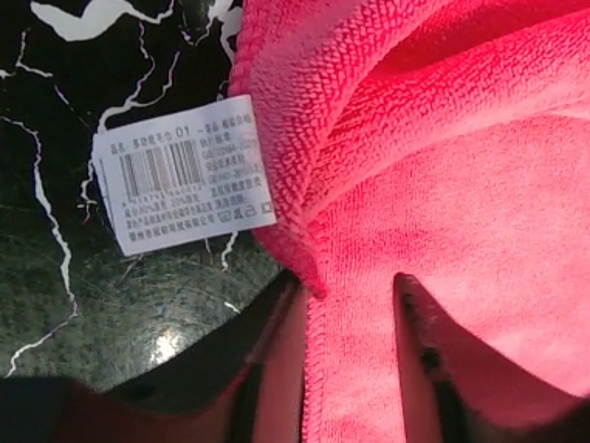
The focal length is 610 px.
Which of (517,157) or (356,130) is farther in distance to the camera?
(517,157)

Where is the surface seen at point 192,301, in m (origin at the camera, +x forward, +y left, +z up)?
(0.159, 0.026, -0.020)

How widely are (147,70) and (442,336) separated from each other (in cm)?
7.8

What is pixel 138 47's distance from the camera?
0.398ft

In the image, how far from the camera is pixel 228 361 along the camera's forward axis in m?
0.09

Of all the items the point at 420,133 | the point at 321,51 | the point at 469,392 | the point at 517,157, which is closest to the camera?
the point at 469,392

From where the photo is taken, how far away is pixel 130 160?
13.2 cm

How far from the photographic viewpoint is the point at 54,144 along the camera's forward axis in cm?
12.5

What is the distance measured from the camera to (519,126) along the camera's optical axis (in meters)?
0.17

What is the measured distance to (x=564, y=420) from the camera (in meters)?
0.04

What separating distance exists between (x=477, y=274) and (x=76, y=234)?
4.83 inches

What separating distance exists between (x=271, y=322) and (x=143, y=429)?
0.200ft

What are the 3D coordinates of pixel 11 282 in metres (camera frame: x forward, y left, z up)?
(0.137, 0.061, -0.013)

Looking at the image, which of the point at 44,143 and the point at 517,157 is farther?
the point at 517,157

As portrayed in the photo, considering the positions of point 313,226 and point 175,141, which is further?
point 313,226

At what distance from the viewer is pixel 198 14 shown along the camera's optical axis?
0.402 feet

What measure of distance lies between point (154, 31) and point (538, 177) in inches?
4.81

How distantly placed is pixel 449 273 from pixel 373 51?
0.09m

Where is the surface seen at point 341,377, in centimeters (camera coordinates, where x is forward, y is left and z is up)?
(19.5, -1.5, -5.0)

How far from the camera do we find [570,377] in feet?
0.85

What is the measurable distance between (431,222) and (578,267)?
7.9cm

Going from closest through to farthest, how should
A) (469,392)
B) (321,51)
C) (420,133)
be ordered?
1. (469,392)
2. (321,51)
3. (420,133)

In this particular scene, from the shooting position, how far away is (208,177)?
0.13m
